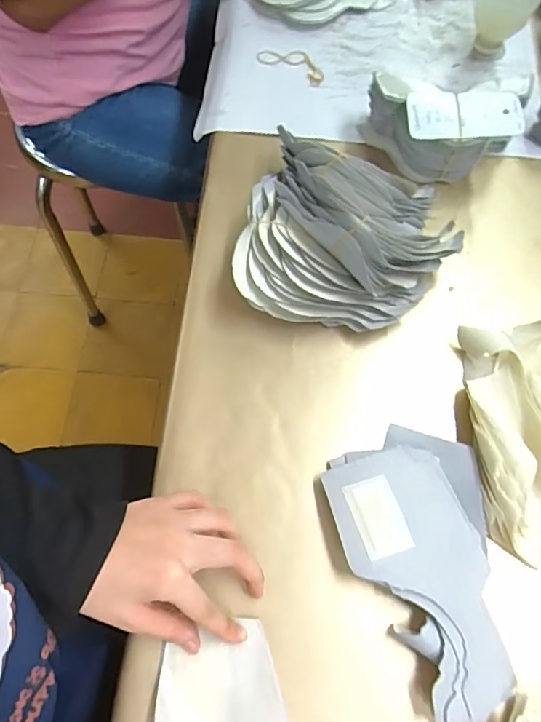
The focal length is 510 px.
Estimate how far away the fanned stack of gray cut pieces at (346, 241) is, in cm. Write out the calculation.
Endpoints: (247, 209), (432, 284)
Physical span ≈ 17.5 cm
Span in pixels = √((432 − 247)² + (284 − 209)²) = 200 px
Distance from the camera = focal length × physical span ÷ span in pixels = 510 × 17.5 ÷ 200 = 44.6 cm
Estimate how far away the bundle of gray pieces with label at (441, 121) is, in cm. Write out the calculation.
Endpoints: (368, 105), (524, 130)
Physical span ≈ 15.4 cm
Span in pixels = √((524 − 368)² + (130 − 105)²) = 158 px
Distance from the camera = focal length × physical span ÷ span in pixels = 510 × 15.4 ÷ 158 = 49.7 cm
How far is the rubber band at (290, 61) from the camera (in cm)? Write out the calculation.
Endpoints: (258, 52), (323, 80)
Physical span ≈ 8.1 cm
Span in pixels = √((323 − 258)² + (80 − 52)²) = 71 px
Distance from the camera = focal length × physical span ÷ span in pixels = 510 × 8.1 ÷ 71 = 58.2 cm
